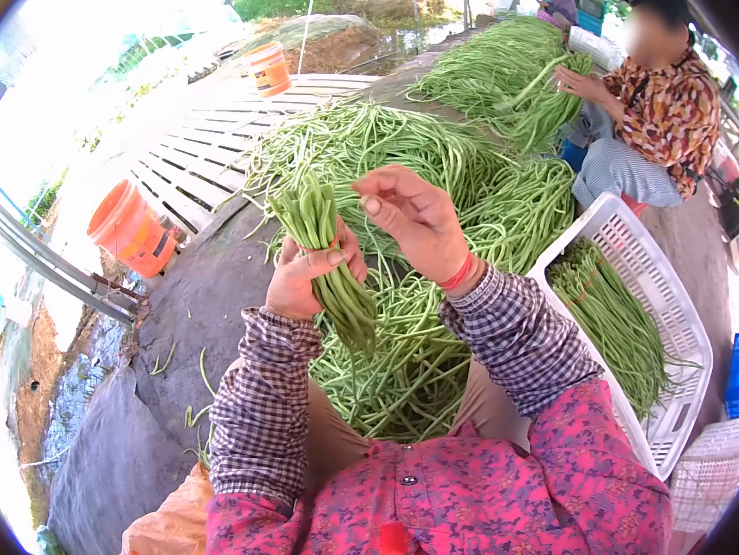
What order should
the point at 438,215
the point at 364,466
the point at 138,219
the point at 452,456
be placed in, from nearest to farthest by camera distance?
1. the point at 438,215
2. the point at 452,456
3. the point at 364,466
4. the point at 138,219

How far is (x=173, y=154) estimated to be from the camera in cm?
162.1

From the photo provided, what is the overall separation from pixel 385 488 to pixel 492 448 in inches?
4.64

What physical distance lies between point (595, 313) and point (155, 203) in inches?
82.20

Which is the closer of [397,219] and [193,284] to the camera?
[397,219]

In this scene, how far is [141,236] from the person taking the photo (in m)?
0.871

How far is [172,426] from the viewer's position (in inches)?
26.22

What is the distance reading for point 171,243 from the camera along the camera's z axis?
102.0 cm

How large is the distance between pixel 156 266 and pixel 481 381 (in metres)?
1.261

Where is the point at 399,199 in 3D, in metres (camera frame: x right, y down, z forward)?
(0.030, -0.078, 0.278)

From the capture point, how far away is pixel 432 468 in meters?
0.238

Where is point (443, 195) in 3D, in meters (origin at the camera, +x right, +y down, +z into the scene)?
(0.062, -0.068, 0.224)

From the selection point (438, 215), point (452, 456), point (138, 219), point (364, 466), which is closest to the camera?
point (438, 215)

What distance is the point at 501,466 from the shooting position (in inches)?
7.90

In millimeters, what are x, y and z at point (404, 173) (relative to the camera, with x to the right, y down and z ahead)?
(29, -85, 221)

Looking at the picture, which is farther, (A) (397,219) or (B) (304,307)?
(B) (304,307)

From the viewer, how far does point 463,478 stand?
20.9cm

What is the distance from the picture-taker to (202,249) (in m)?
0.983

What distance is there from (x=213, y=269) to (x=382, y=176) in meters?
0.880

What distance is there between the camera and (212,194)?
1179 millimetres

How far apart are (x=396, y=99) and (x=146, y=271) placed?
148.1 cm

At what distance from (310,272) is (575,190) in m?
0.701

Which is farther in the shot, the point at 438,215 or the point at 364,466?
the point at 364,466
